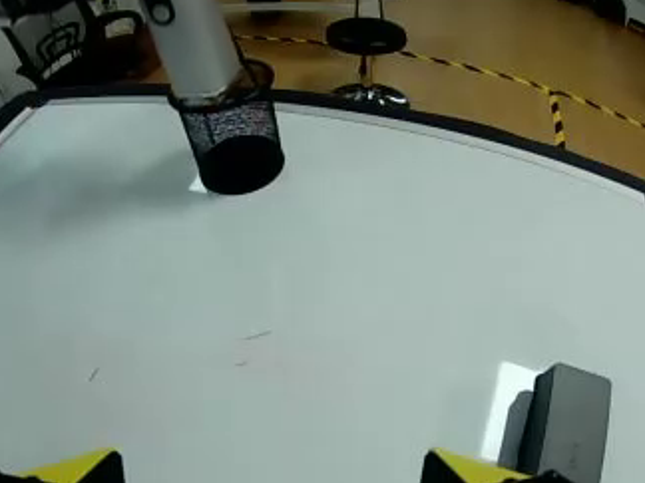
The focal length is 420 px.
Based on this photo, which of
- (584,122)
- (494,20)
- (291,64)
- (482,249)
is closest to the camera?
(482,249)

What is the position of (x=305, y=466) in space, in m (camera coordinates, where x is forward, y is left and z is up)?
(0.224, 0.007, -0.133)

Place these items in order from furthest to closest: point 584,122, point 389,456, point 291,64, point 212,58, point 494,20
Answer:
point 494,20, point 291,64, point 584,122, point 212,58, point 389,456

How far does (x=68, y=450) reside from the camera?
0.746ft

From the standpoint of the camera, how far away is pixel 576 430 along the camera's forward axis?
190mm

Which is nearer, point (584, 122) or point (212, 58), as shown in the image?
point (212, 58)

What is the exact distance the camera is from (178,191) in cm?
38.3

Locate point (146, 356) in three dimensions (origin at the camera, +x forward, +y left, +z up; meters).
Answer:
(0.275, 0.126, -0.081)

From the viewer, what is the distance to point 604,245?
1.054ft

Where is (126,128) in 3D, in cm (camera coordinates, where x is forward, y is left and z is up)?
(47.0, 23.7, 14.9)

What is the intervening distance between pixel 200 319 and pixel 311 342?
3.33 inches

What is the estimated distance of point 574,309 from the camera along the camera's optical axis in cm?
28.3

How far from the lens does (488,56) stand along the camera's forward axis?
2161 mm

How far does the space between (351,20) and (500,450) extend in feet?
5.651

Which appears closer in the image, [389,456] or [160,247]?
[389,456]

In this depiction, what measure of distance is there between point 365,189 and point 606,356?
0.245m

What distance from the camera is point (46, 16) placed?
1.457 m

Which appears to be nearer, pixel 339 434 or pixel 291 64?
pixel 339 434

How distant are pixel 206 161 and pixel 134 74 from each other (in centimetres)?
196.9

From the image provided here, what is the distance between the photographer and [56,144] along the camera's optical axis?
474mm

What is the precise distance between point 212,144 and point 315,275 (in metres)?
0.137

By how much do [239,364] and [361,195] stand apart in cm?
17.9

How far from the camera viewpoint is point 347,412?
245mm
